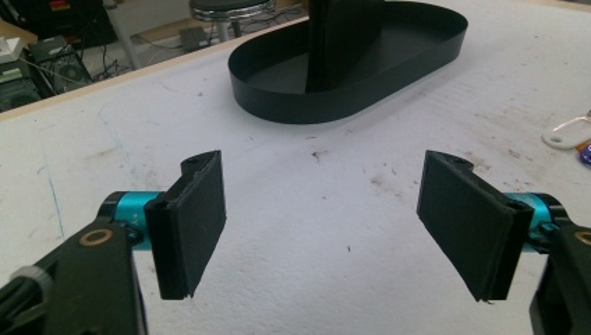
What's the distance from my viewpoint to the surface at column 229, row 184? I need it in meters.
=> 0.217
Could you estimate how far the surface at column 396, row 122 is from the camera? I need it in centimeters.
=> 25.9
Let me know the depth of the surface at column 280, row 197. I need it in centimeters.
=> 20.5
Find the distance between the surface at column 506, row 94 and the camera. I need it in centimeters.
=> 28.1
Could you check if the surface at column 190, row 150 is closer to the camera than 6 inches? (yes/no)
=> No
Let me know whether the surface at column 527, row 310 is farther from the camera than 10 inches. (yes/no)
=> No
